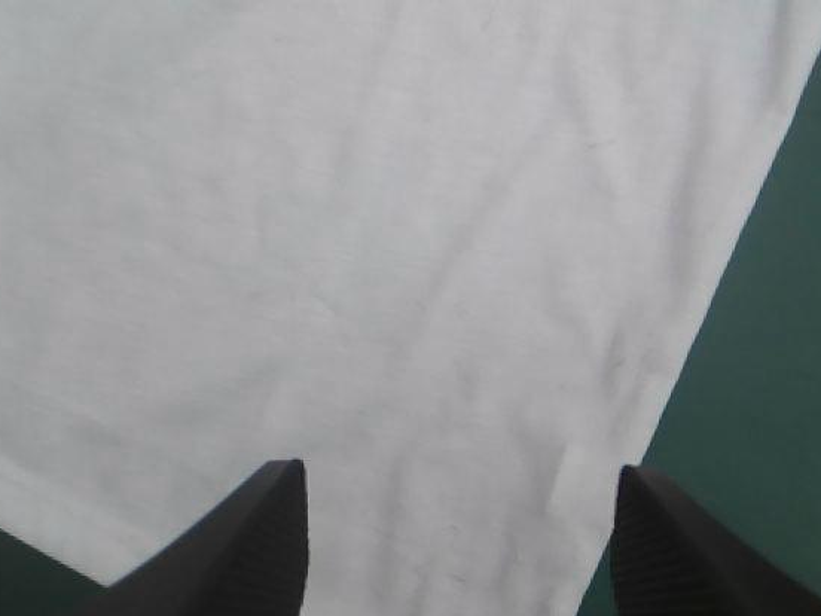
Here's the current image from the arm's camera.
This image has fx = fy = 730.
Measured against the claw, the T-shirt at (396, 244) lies left.
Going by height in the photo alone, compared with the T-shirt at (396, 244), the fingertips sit lower.
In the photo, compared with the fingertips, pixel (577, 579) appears lower.
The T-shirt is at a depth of 24.2 cm.
